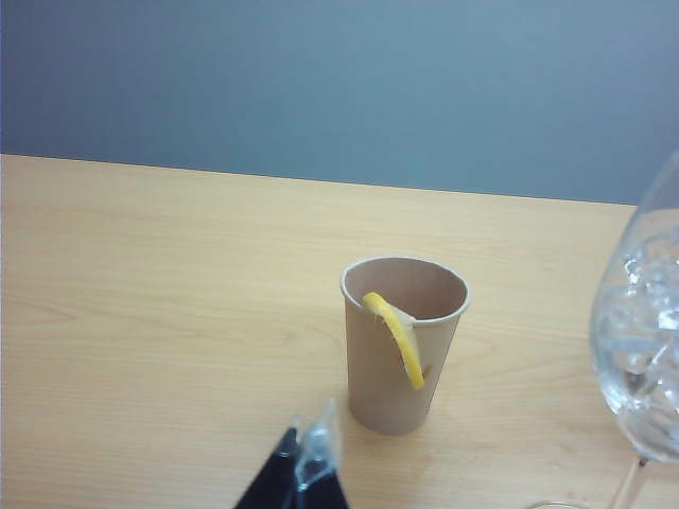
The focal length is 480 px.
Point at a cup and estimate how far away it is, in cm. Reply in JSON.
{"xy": [420, 286], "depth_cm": 31.5}
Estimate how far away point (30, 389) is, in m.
0.31
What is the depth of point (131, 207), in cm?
58.5
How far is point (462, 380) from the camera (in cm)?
35.1
